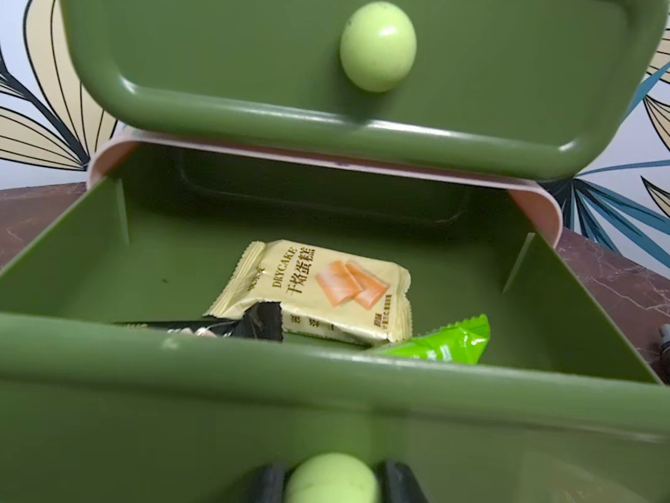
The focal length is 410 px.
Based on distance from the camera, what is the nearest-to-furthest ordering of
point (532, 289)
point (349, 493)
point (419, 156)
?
point (349, 493), point (419, 156), point (532, 289)

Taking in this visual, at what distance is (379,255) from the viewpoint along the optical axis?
229 mm

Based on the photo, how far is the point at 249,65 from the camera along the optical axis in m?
0.136

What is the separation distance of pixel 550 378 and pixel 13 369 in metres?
0.105

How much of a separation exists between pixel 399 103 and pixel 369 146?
0.057 ft

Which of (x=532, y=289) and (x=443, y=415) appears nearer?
(x=443, y=415)

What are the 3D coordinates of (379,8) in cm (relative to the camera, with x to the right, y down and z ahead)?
(1.4, -6.9, 12.4)

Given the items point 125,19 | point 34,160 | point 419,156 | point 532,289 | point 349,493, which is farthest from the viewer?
point 34,160

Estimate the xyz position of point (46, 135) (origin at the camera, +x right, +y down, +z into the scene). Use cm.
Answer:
(-30.1, -11.4, 42.3)

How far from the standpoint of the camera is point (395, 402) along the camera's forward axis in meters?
0.080

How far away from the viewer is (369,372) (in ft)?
0.260

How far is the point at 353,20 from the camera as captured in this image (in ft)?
0.411

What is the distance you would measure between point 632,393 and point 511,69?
0.335ft

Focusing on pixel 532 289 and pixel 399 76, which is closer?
pixel 399 76

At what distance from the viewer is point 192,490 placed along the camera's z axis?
97 millimetres

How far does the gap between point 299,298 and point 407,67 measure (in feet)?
0.316

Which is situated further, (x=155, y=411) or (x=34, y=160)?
(x=34, y=160)

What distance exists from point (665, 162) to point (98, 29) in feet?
1.983

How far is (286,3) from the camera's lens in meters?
0.127

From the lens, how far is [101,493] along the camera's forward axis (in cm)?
9.8

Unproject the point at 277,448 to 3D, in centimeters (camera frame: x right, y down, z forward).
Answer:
(-1.2, 4.0, 8.8)

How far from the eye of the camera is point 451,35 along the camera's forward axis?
5.27 inches

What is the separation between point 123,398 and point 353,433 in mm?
47
